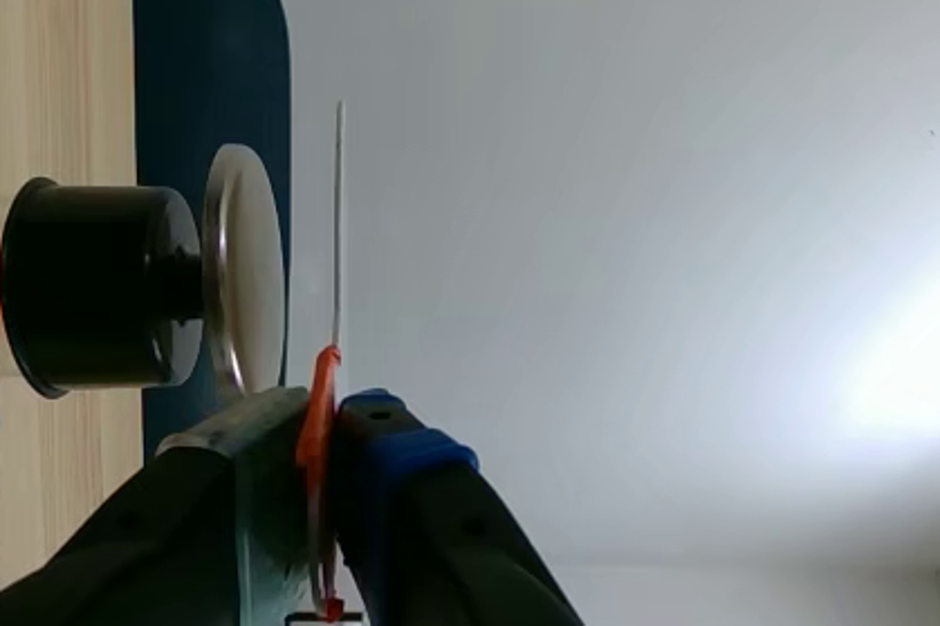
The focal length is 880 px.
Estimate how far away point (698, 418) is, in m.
1.875
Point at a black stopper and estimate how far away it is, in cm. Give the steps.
Position in the image: (99, 265)
Opposite edges: (102, 187), (102, 387)
Size in the image = 387 - 187 = 200 px
Actual size ≈ 3.5 cm
Distance = focal length · actual size / size in the image = 880 · 3.5 / 200 = 15.4 cm
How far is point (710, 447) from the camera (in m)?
1.984
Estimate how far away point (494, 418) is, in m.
1.912
